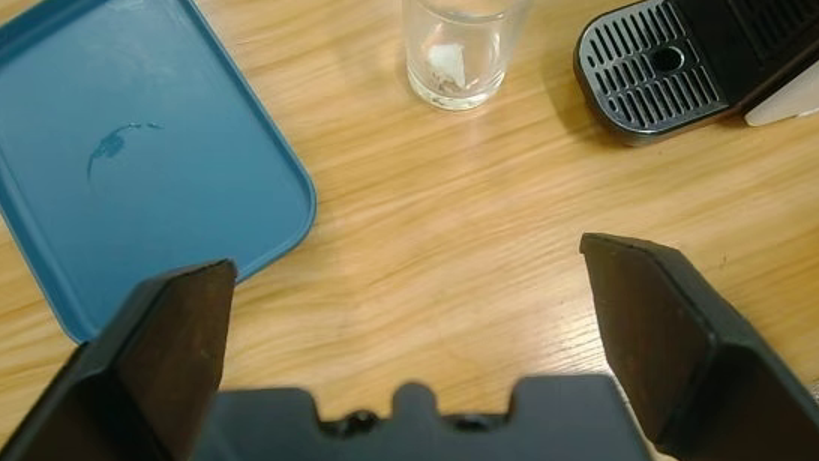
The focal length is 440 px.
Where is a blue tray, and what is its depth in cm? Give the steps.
Pixel: (125, 152)
Edge pixels: (7, 224), (244, 79)
Span in pixels = √((244 − 7)² + (224 − 79)²) = 278 px
Real span ≈ 17.3 cm
Distance from the camera = focal length × real span ÷ span in pixels = 440 × 17.3 ÷ 278 = 27.4 cm
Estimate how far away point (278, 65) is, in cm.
29.6
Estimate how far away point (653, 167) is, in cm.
28.5
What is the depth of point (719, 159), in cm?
28.6
